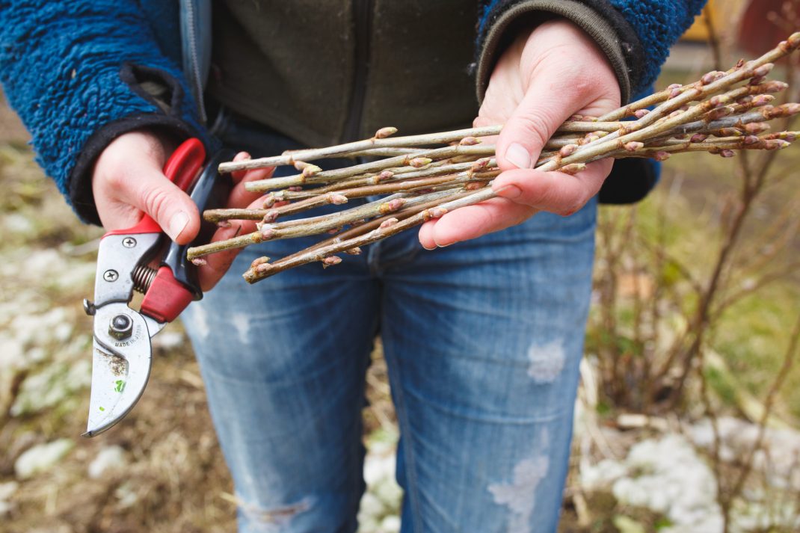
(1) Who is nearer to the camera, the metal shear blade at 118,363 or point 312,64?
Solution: the metal shear blade at 118,363
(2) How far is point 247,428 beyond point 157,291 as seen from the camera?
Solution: approximately 15.0 cm
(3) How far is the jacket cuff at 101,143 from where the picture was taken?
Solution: approximately 53.5 cm
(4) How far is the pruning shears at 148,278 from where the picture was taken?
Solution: approximately 53.3 cm
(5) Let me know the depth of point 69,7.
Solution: approximately 55.8 cm
